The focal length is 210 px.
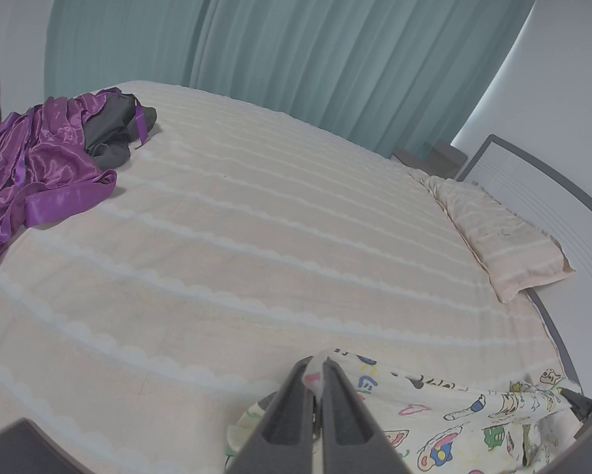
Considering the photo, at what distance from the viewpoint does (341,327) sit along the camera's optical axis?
0.22m

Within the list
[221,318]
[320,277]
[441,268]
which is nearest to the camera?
[221,318]

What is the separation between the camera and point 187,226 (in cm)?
25.6

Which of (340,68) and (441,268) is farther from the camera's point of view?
(340,68)

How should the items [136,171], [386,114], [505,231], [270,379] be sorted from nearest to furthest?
1. [270,379]
2. [136,171]
3. [505,231]
4. [386,114]

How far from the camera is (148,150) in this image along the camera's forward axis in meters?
0.36

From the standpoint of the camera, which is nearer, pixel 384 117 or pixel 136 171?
pixel 136 171

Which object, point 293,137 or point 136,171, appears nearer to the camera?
point 136,171

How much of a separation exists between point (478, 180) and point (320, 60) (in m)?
1.11

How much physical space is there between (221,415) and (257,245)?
0.624ft

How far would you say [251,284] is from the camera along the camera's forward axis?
0.740 feet

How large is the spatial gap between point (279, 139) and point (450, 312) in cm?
63.3

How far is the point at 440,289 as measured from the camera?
1.091ft

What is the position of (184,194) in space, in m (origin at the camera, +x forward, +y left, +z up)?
(0.299, 0.167, 0.065)

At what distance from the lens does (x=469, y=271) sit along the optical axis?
0.43 metres

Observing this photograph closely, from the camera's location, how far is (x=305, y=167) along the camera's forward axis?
521 millimetres

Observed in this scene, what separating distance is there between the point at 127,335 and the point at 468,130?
5.900ft

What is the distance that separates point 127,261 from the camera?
193 millimetres

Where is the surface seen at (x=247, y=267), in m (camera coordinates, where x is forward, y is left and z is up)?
(0.239, 0.056, -0.035)

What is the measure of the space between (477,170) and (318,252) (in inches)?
49.55

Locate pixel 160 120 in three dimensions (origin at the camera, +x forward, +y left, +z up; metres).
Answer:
(0.490, 0.373, 0.321)

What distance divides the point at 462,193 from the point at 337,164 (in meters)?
0.60

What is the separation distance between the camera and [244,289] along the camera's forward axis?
21.7cm
